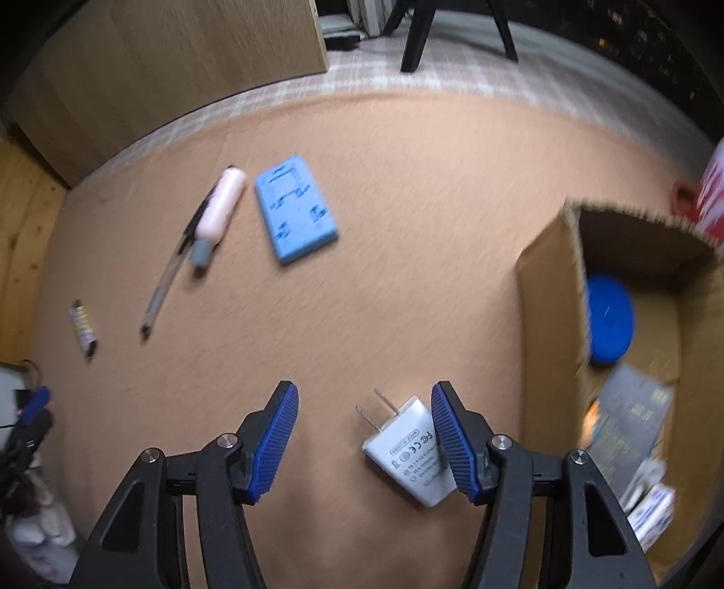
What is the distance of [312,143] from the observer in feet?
0.586

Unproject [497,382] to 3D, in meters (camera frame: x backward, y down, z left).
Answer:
(-0.135, 0.037, -0.072)

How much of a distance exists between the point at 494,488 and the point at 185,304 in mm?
202

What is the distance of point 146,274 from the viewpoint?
18.2 cm

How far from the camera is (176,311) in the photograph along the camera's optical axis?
0.170 meters

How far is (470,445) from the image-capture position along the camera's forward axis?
7.1cm

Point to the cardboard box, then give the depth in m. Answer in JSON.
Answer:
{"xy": [549, 290], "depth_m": 0.104}

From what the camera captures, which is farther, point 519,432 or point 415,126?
point 415,126

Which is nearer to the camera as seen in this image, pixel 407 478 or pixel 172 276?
pixel 407 478

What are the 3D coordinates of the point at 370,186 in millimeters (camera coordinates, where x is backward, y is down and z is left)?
(-165, -80, -5)

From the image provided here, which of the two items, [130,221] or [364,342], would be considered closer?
[364,342]

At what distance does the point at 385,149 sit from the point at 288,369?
156 mm

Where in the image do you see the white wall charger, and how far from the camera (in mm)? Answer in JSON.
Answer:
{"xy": [408, 449], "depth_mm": 108}

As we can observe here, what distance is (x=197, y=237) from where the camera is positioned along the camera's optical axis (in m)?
0.160

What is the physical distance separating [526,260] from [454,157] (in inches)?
3.44

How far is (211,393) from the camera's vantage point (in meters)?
0.156

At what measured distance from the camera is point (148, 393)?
0.536 feet

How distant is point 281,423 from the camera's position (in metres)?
0.093

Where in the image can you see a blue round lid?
[609, 317]

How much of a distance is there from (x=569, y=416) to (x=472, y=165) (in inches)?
6.27
